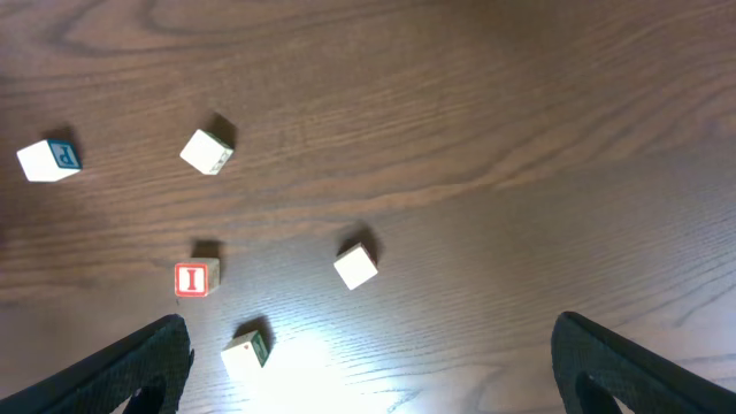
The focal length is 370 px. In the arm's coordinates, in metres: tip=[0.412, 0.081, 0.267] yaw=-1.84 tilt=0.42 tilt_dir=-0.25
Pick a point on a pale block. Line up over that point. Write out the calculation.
Pale block: pixel (353, 265)
Going straight down, the gripper lands at: (368, 238)
Offset right in the picture ≈ -0.014 m
Offset up in the picture ≈ -0.021 m
Picture right, in the arm's axes = (cos(yaw), sin(yaw)) = (cos(-1.84), sin(-1.84)) = (-0.266, -0.964)
Picture up, in the arm's axes = (-sin(yaw), cos(yaw)) = (0.964, -0.266)
Move = offset right * picture right + offset up * picture up = -0.014 * (-0.266, -0.964) + (-0.021) * (0.964, -0.266) = (-0.017, 0.019) m
Goal = tip + move = (0.412, 0.081) + (-0.017, 0.019) = (0.395, 0.100) m
Length of the move = sqrt((-0.017)^2 + 0.019^2) = 0.025 m
Lined up before moving (within 0.02 m)? 0.025 >= 0.02, so no
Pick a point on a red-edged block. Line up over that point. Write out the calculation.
Red-edged block: pixel (198, 271)
Going straight down, the gripper lands at: (368, 238)
Offset right in the picture ≈ -0.157 m
Offset up in the picture ≈ -0.029 m
Picture right, in the arm's axes = (cos(yaw), sin(yaw)) = (cos(-1.84), sin(-1.84)) = (-0.266, -0.964)
Picture up, in the arm's axes = (-sin(yaw), cos(yaw)) = (0.964, -0.266)
Move = offset right * picture right + offset up * picture up = -0.157 * (-0.266, -0.964) + (-0.029) * (0.964, -0.266) = (0.014, 0.159) m
Goal = tip + move = (0.412, 0.081) + (0.014, 0.159) = (0.426, 0.240) m
Length of the move = sqrt(0.014^2 + 0.159^2) = 0.160 m
Lined up before moving (within 0.02 m)? 0.160 >= 0.02, so no
